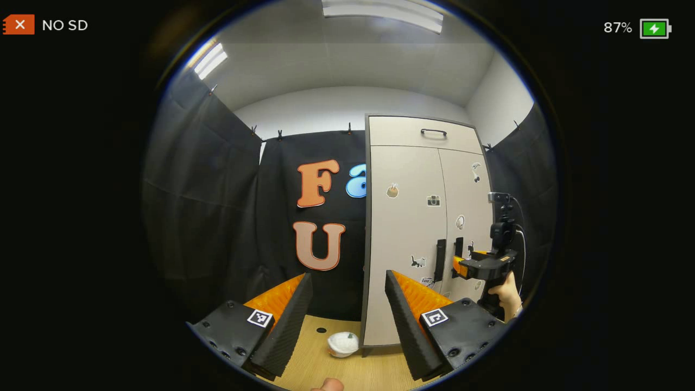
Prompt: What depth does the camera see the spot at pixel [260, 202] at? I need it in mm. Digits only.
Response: 1101

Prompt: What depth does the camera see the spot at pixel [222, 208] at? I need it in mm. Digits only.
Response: 743

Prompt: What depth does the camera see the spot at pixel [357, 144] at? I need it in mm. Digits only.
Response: 1130

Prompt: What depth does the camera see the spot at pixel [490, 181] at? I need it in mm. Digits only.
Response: 463

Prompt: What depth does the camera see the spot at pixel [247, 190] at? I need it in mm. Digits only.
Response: 1035

